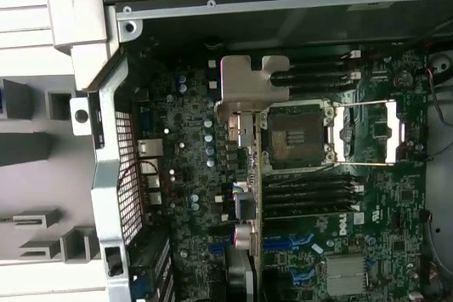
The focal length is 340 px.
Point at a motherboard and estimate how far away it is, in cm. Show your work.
Pixel: (341, 230)
Edge pixels: (144, 175), (424, 184)
Span in the image = √((424 - 144)² + (184 - 175)²) = 280 px
Real span ≈ 30.4 cm
Depth = focal length × real span / span in the image = 340 × 30.4 / 280 = 36.9 cm
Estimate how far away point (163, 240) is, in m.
0.333
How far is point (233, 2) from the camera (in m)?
0.196
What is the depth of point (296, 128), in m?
0.353
